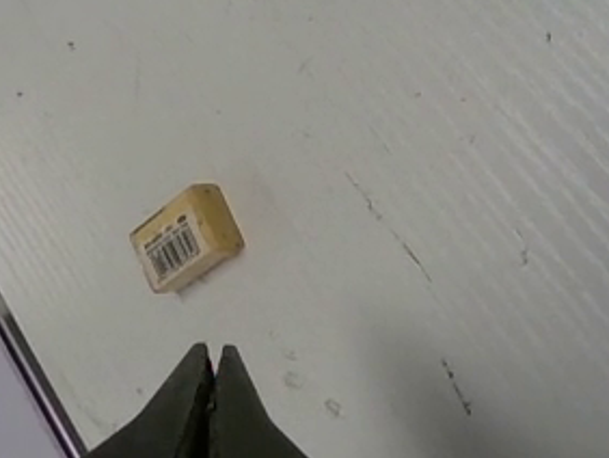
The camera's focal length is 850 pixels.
Input: Compute the depth of the beige cube in camera coordinates.
Output: 25.6 cm
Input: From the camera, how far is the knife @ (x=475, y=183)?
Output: I can't see the knife here.
Input: Locate the table with one point.
Output: (x=530, y=65)
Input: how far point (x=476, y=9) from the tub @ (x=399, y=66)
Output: I'd need a view that shows the tub, and this one doesn't.
